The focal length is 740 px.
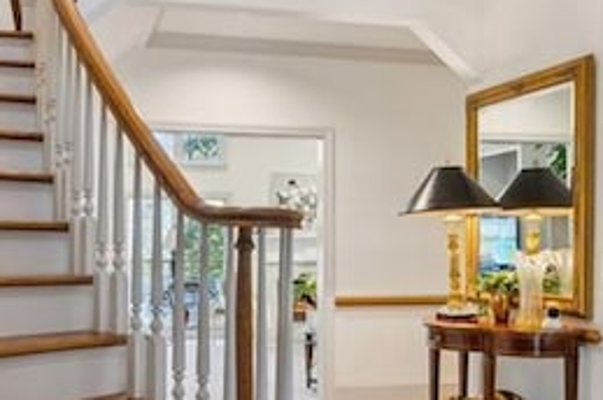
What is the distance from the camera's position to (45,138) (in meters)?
2.75

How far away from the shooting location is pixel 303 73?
554 cm

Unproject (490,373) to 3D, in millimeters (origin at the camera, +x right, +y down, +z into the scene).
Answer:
(835, 790, 3443)

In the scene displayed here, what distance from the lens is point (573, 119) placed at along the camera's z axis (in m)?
3.47

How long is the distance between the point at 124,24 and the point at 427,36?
171cm

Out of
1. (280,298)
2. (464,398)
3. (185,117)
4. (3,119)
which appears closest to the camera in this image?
(280,298)

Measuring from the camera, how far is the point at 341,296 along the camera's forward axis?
5487 mm

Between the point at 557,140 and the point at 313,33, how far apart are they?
7.13ft

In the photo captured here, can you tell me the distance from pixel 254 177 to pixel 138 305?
24.6ft

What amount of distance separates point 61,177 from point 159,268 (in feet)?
2.30

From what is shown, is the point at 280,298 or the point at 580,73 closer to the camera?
the point at 280,298

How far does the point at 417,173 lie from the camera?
582cm

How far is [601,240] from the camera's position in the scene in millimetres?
3320

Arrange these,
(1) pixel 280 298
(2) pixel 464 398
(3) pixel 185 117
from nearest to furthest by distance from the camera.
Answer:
(1) pixel 280 298
(2) pixel 464 398
(3) pixel 185 117

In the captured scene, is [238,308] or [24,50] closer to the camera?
[238,308]

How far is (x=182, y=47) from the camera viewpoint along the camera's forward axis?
519cm

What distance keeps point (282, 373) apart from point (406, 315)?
387 centimetres

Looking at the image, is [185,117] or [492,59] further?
[185,117]

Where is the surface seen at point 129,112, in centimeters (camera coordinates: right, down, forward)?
(-48, -24, 206)

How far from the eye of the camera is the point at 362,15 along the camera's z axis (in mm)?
4136

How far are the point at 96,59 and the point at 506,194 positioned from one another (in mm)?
2110

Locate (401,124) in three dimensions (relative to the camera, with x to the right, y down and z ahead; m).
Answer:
(0.72, -0.55, 5.80)

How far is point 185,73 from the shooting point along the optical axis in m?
5.21
